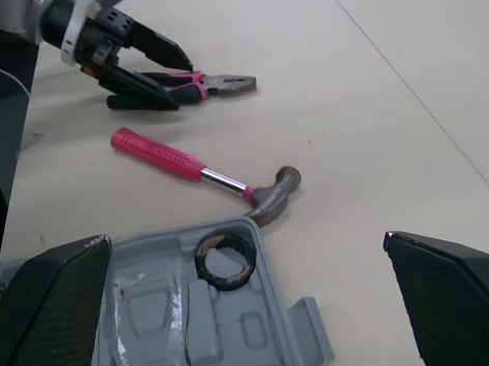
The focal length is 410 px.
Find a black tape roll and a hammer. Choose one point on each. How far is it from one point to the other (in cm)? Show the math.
Black tape roll: at (218, 240), depth ~ 29.8 cm
Hammer: at (267, 201), depth ~ 31.7 cm
Gap in the image plane ~ 4.9 cm
Depth gap = 31.7 - 29.8 = 1.9 cm
Straight-line distance = sqrt(gap in the image plane**2 + depth gap**2) = sqrt(4.9**2 + 1.9**2) = 5.3 cm
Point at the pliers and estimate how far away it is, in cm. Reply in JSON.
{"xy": [192, 88], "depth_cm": 41.5}
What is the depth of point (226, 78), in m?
0.43
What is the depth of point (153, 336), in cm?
26.5
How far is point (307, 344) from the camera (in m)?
0.23
